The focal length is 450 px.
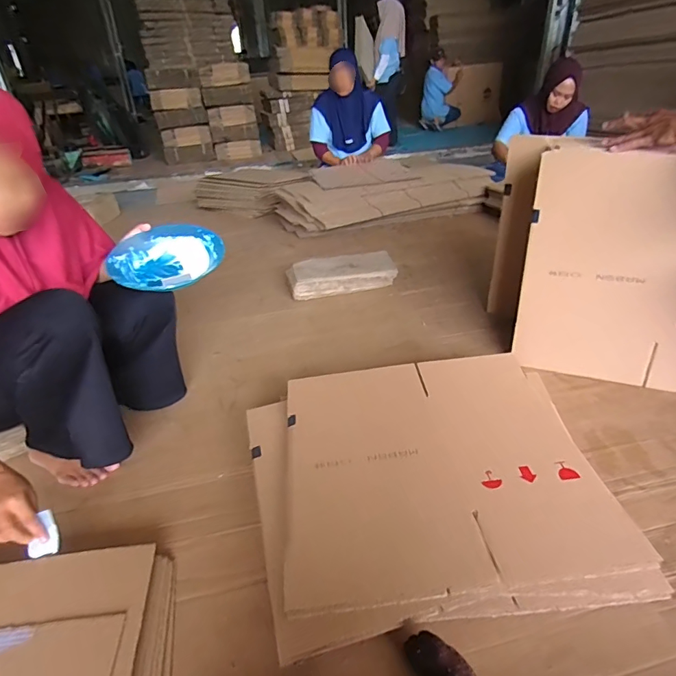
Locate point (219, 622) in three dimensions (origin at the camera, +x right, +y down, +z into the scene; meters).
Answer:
(-0.184, 0.443, 0.704)

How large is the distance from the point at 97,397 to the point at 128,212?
6.423ft

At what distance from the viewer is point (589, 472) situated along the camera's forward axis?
76.4 centimetres

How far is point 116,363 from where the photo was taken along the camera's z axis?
3.260ft

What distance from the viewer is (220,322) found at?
59.54 inches

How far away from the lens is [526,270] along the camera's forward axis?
1039 millimetres

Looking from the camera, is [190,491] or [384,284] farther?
[384,284]

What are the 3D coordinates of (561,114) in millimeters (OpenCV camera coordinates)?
(1041, -1041, 2107)

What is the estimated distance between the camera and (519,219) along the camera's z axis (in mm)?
1151

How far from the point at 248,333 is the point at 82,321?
64.9cm

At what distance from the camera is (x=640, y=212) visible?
2.980 feet

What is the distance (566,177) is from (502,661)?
86.6 cm

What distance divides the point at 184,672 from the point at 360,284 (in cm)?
115.7

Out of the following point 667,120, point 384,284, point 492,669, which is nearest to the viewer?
point 492,669

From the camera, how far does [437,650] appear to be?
576 mm

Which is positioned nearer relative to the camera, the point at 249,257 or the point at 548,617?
the point at 548,617

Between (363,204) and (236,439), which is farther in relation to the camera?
(363,204)

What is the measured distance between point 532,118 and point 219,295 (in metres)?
1.774

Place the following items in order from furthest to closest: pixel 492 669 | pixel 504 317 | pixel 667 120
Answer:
1. pixel 504 317
2. pixel 667 120
3. pixel 492 669

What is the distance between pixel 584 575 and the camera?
64.0cm

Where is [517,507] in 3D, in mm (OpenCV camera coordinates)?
(291, 273, 730)

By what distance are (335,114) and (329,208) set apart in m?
0.755

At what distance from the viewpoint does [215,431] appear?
1.041m
